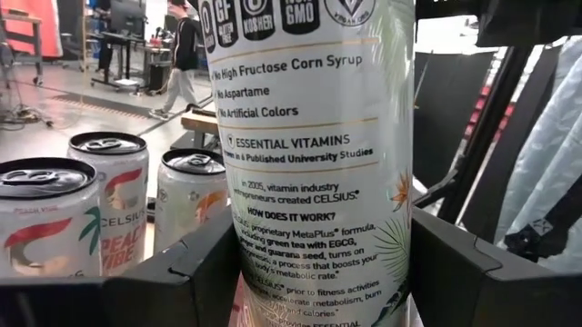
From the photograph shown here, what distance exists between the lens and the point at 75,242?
16.6 cm

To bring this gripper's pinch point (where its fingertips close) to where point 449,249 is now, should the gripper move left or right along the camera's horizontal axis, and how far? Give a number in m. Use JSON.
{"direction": "right", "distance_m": 0.028}

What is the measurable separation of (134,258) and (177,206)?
3.33 inches

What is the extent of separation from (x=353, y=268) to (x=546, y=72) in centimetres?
289.5

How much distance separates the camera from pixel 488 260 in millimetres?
63

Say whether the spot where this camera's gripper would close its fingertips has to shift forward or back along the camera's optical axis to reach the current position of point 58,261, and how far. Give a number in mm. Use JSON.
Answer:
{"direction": "forward", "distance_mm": 53}

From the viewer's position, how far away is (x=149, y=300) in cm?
4.7

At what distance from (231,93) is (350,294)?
0.06 meters

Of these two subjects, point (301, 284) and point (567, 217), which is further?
point (567, 217)

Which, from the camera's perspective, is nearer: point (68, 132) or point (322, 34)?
point (322, 34)

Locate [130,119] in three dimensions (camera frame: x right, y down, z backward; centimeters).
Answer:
(-214.1, -61.3, -386.1)

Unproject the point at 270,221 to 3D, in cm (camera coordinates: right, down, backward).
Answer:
(-0.5, 1.3, -7.2)

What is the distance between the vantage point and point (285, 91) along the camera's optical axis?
0.06 meters

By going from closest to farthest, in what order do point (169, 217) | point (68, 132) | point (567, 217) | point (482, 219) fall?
point (169, 217)
point (567, 217)
point (482, 219)
point (68, 132)

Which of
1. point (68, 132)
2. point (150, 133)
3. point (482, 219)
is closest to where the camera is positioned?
point (482, 219)

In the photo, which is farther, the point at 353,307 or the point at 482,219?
the point at 482,219

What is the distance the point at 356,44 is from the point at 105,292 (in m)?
0.06

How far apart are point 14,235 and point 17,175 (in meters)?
0.04

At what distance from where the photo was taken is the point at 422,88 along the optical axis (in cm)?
396.1

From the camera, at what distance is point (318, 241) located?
70mm

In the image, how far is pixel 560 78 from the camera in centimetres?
198.0

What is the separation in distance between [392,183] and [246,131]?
3.7 cm

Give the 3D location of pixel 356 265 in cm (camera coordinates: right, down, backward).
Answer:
(1.5, 2.4, -7.2)

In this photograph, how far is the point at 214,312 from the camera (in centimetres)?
7.5

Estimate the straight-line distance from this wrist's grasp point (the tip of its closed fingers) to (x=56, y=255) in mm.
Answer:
153

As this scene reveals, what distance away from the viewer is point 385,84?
0.07 meters

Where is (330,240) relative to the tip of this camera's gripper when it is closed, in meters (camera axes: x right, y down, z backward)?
(-0.001, -0.001, 0.040)
